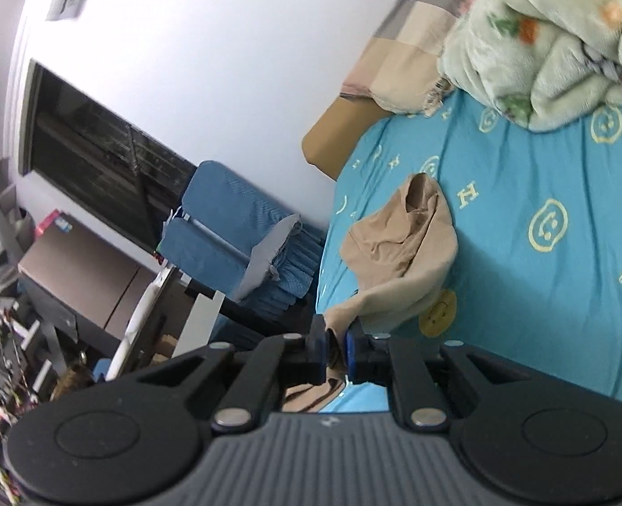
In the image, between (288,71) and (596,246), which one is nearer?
(596,246)

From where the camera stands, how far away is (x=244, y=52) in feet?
3.90

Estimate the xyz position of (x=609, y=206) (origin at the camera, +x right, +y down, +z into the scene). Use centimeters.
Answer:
(34.4, -5.0, 26.9)

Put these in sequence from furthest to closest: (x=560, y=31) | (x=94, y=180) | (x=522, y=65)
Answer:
(x=94, y=180) > (x=522, y=65) > (x=560, y=31)

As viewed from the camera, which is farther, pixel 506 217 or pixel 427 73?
pixel 427 73

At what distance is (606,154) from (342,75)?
1.11 m

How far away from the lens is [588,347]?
0.23 metres

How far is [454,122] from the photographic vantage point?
69.9cm

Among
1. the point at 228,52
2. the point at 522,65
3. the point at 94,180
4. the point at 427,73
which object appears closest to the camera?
the point at 522,65

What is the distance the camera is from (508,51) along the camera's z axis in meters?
0.35

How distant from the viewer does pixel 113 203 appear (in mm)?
1977

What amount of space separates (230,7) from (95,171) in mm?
1408

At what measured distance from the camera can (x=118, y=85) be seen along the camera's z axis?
1.32 meters

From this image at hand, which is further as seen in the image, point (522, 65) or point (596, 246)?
point (522, 65)

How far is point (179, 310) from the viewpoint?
1112mm

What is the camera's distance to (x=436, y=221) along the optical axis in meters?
0.53

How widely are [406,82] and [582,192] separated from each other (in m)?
0.70

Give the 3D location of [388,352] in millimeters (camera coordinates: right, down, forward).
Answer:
(22, 28, 90)

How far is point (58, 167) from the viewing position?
6.074 feet

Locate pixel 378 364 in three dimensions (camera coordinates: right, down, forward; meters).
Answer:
(0.019, 0.032, 0.090)

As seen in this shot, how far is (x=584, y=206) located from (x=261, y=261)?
1.31 meters

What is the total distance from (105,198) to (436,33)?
2155 mm

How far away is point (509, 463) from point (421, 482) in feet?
0.05
